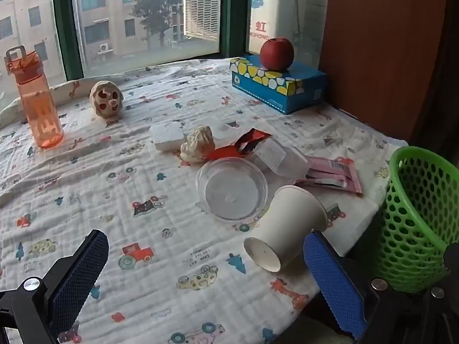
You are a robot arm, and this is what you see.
Plotting raw top-origin pixel (x, y) centers on a standard y-up chart, which point sits nearer the chart's bottom, the tipped white paper cup at (283,225) or the red apple at (277,54)? Answer: the red apple
Scanning sideways across the image, starting from which edge, right or left, would the small round toy at (105,99) turn up later? Answer: right
Is the small round toy at (105,99)'s pixel x-coordinate less than half the image width? Answer: yes
If a vertical crop line were drawn between the white foam block at (167,136) and the tipped white paper cup at (283,225), which side, right or left, should you keep to retain the tipped white paper cup at (283,225)? Answer: right
Which is nearer to bumping into the bottom border of the picture: the red wrapper at (246,144) or the tipped white paper cup at (283,225)? Answer: the tipped white paper cup
